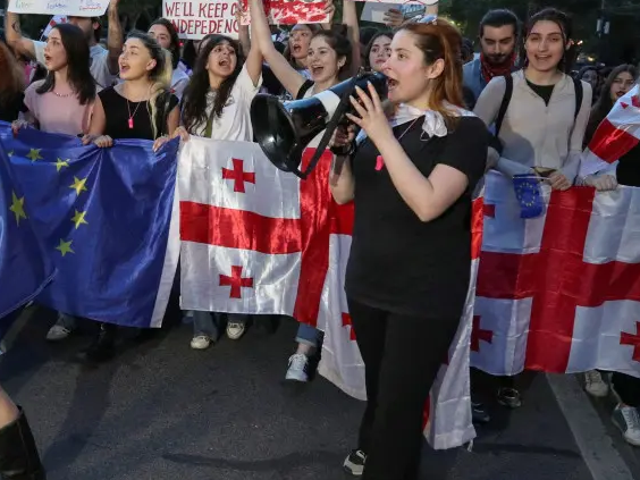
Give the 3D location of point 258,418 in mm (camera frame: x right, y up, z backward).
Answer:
(-309, -861, -3739)

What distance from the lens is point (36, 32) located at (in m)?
19.6

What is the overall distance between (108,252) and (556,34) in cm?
267

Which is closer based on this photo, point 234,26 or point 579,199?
point 579,199

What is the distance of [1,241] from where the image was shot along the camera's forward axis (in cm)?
214

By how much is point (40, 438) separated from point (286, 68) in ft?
7.43

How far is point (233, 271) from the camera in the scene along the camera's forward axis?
453 cm

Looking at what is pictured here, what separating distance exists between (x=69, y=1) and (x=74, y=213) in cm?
245

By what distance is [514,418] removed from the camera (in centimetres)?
405

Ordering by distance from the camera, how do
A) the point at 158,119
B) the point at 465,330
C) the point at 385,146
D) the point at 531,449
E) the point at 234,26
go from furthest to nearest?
1. the point at 234,26
2. the point at 158,119
3. the point at 531,449
4. the point at 465,330
5. the point at 385,146

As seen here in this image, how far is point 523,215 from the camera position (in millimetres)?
3863

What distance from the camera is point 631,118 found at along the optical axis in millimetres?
3914

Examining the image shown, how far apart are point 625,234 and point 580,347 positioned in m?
0.60

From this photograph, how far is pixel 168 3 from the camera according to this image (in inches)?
254

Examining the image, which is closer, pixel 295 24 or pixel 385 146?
pixel 385 146

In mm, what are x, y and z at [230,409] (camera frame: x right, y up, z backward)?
(-450, -837, -3807)

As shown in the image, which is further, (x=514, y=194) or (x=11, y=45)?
(x=11, y=45)

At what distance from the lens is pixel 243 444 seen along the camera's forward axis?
3.47m

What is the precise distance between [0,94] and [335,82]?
207 centimetres

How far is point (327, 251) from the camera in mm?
4279

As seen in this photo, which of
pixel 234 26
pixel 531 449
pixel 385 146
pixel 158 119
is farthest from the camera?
pixel 234 26

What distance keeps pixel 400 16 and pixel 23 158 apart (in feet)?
9.12

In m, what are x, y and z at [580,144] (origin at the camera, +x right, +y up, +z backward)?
(1.27, 0.48, -4.07)
